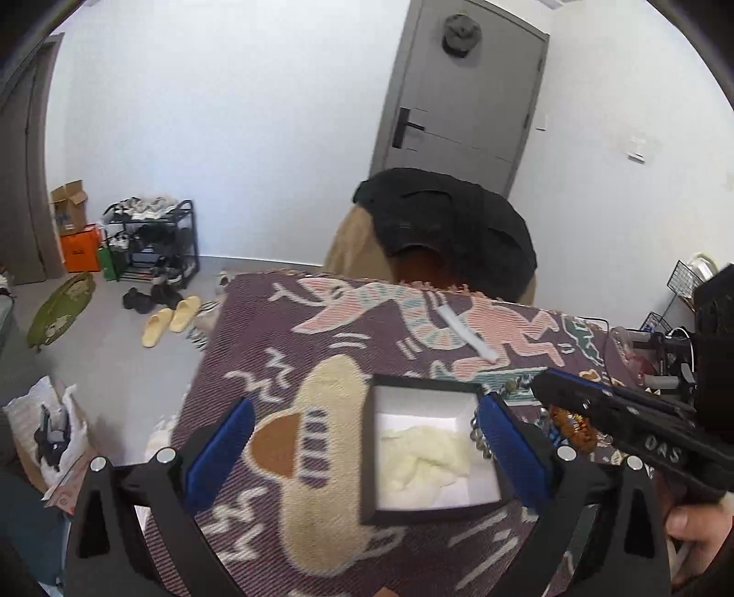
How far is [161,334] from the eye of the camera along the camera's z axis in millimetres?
1157

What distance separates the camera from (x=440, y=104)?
118.8cm

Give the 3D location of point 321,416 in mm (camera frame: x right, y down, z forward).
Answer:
(-44, 97, 252)

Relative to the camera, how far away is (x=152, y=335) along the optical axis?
3.633ft

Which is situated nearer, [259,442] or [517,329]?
[259,442]

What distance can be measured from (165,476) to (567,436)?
1.184 ft

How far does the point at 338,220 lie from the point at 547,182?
4.066ft

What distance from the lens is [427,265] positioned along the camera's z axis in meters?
0.602

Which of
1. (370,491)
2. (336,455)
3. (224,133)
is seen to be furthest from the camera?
(224,133)

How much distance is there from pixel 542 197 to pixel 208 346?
1633mm

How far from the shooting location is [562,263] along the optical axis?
3.647 feet

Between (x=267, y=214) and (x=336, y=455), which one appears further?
(x=267, y=214)

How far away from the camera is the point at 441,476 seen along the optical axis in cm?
21.6

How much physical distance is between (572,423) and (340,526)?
30.5 centimetres

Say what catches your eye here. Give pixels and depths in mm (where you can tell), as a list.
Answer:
- shoe rack [151, 243]: 1282 mm
- beads [479, 436]
- cream cloth pouch [424, 457]: 228 mm
- black garment [445, 229]: 566 mm
- black box [369, 459]: 180 mm

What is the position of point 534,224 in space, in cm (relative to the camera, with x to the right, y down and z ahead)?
(93.1, -50.3, 131.8)

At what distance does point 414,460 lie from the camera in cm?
22.3

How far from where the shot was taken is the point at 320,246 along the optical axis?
171.2 centimetres
